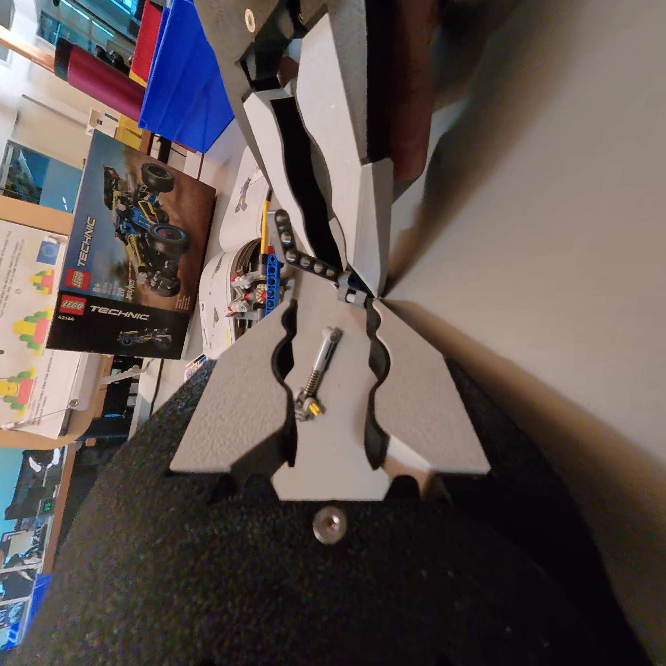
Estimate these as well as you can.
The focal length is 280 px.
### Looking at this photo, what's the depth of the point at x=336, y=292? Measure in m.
The depth is 0.179 m.

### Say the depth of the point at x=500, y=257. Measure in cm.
Looks like 10.9 cm.

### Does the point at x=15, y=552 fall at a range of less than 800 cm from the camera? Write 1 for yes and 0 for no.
1

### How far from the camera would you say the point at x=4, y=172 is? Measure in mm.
About 4746 mm.

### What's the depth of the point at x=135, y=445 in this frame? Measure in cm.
About 6.7 cm from the camera.

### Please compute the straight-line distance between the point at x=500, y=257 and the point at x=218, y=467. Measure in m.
That's roughly 0.119 m.

